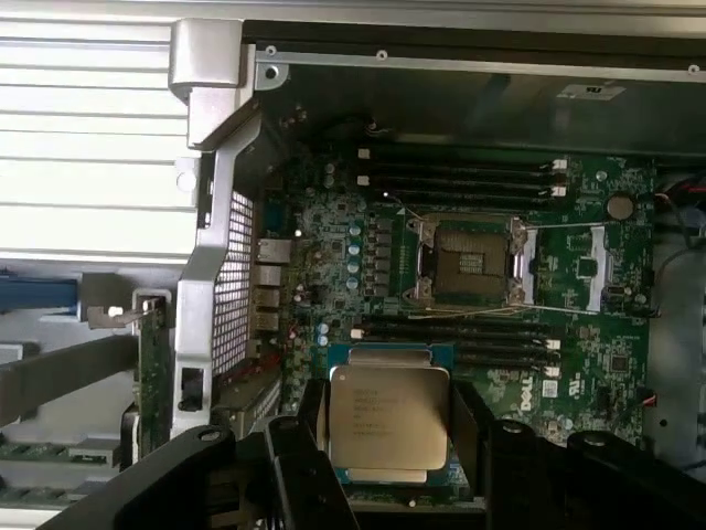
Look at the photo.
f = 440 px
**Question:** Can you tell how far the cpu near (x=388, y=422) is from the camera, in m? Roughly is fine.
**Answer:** 0.14 metres

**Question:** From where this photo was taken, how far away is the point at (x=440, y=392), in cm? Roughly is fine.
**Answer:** 14 centimetres

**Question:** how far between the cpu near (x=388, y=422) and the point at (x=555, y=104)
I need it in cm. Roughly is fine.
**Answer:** 21 centimetres

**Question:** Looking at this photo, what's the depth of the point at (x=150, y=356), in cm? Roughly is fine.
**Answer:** 30 centimetres

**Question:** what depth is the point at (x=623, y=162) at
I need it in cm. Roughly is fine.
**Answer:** 34 centimetres

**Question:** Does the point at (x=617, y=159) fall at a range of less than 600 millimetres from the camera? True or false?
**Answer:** true

